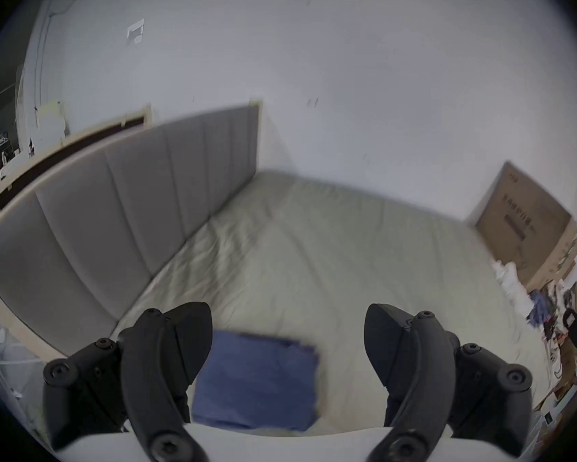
Question: Between the point located at (257,380) and the surface at (419,110), how far is it (mm)? A rough figure will do. Digits only.
Answer: 1192

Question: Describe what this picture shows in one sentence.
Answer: Two black robotic grippers reach over a bed with a pale sheet and a grey padded headboard, with a folded blue cloth lying on the sheet and a cardboard box off to the right.

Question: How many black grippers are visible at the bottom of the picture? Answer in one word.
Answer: Two

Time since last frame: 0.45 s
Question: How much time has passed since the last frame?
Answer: 0.45 seconds

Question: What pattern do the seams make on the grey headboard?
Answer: The seams divide the padded headboard into a row of upright panels.

Question: the point located at (257,380) or the surface at (370,92) nearer to camera
Answer: point located at (257,380)

Question: So how far away from us is the surface at (315,136) in this picture (mm)? A rough figure will do. Digits only.
Answer: 918

